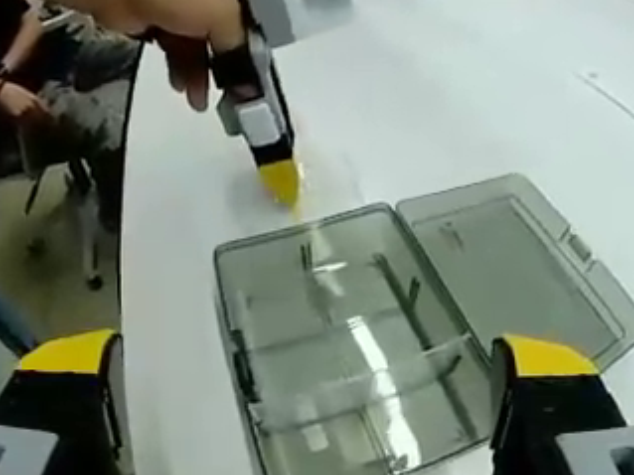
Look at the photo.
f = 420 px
From the viewpoint of this shot, is the surface at (342, 235) under 5 in away? Write 1 for yes and 0 for no. 0
Let me know the depth of the surface at (350, 324). Tell me briefly. The surface at (350, 324) has a depth from the camera of 10.4 in.
depth check: the surface at (267, 414) beyond the surface at (181, 76)? Write 1 for yes and 0 for no. 0
So how far away from us is the surface at (26, 378) in this picture? Tell me briefly. In this image, the depth of the surface at (26, 378) is roughly 3.2 in.
Depth of the surface at (611, 316) from the viewer? Tell me briefly. The estimated depth of the surface at (611, 316) from the camera is 8.7 in.
Tell me the distance between the surface at (277, 167) and the surface at (342, 235). Tell me briefly. The distance separating the surface at (277, 167) and the surface at (342, 235) is roughly 2.5 in.
Give me the range from the camera to the surface at (277, 167). Tell me briefly. The camera is separated from the surface at (277, 167) by 11.1 in.
